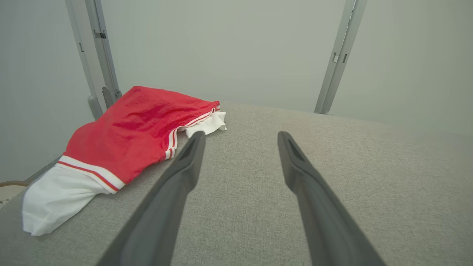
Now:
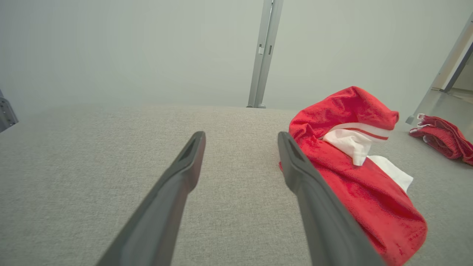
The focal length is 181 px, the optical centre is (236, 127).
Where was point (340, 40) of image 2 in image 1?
[427, 50]
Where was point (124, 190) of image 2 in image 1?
[228, 167]
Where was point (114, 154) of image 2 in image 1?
[216, 139]
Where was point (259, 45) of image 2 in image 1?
[334, 53]
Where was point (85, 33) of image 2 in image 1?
[181, 41]
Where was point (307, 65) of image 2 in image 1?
[385, 75]
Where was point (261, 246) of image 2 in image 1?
hidden
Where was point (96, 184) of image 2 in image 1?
[207, 158]
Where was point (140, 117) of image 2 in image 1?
[229, 113]
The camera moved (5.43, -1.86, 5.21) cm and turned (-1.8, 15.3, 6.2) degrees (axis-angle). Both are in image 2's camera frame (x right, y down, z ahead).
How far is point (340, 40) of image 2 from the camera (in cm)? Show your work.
Match in image 1: (427, 50)
Lens distortion: too large to triangulate
Estimated depth ≈ 63.6 cm
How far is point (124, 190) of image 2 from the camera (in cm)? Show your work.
Match in image 1: (228, 167)
Lens distortion: small
With the camera's turn undone = (228, 167) rotated by (1.8, -15.3, -6.2) degrees = (182, 166)
Disparity in x = 182 - 124 = 58 px
Pixels from centre = 182 - 236 = -54 px
Depth = (focal length · move right - pixels from centre · move ahead) / disparity = (181 · 5.43 - (-54) · 5.21) / 58 = (982.83 - (-281.34)) / 58 = 1264.17 / 58 = 21.8 cm
